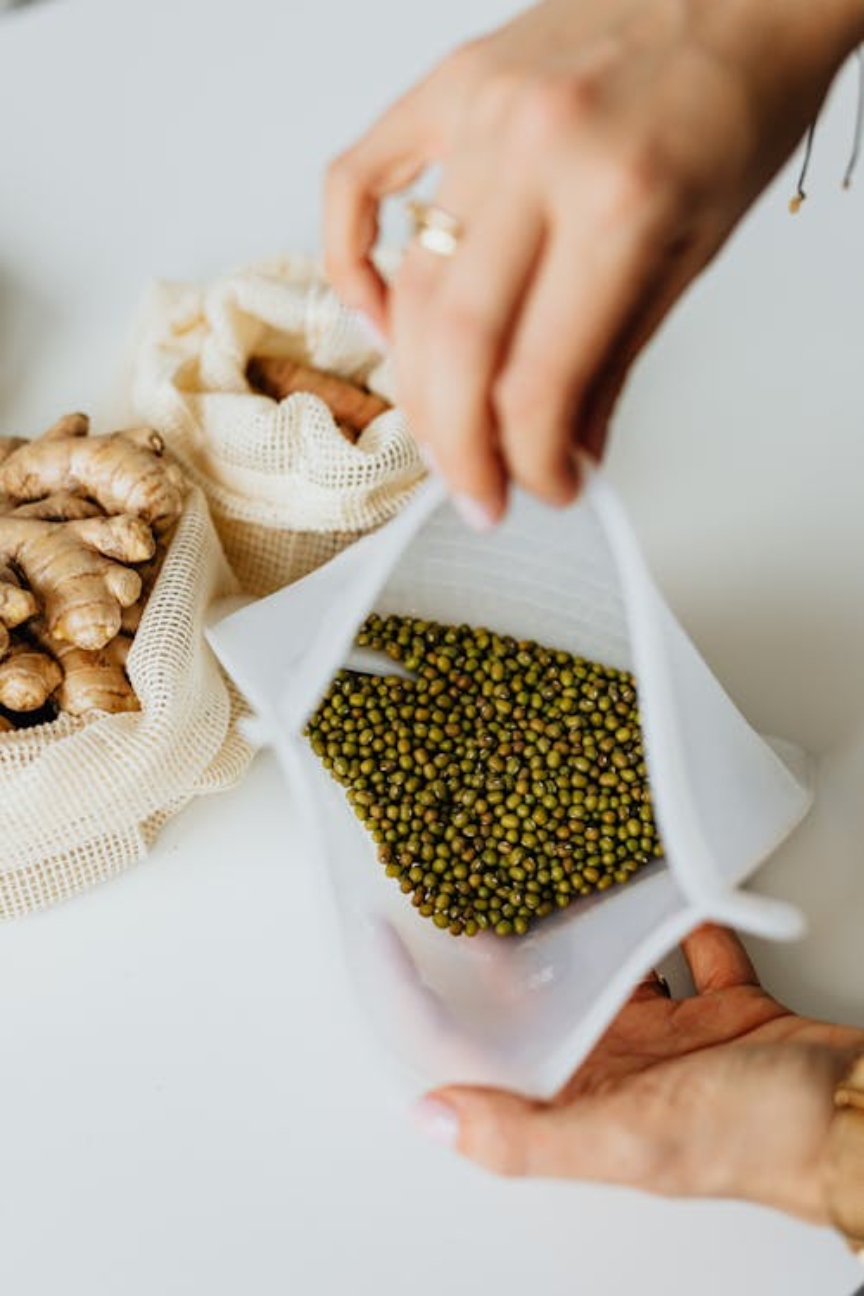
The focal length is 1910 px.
- The spot at pixel x=728, y=999 closer than the turmeric root near x=317, y=384?
- yes
- Find the distance between the pile of green beans near x=491, y=771 and the camera.
- 23 inches
- Which is closer to where the photo was taken from, the spot at pixel x=225, y=438 or the spot at pixel x=448, y=227?
- the spot at pixel x=448, y=227
- What's the depth of the spot at pixel x=196, y=813 in this frame?
- 24 inches
- Compute the norm of the vector from the pile of green beans near x=491, y=771 to the turmeric root near x=317, y=384.
- 6 inches
- How far is the spot at pixel x=225, y=438 located from the spot at pixel x=196, y=813?
- 5 inches
- How far apart, point to point, are the spot at pixel x=728, y=999 and the spot at pixel x=448, y=227?
- 9 inches
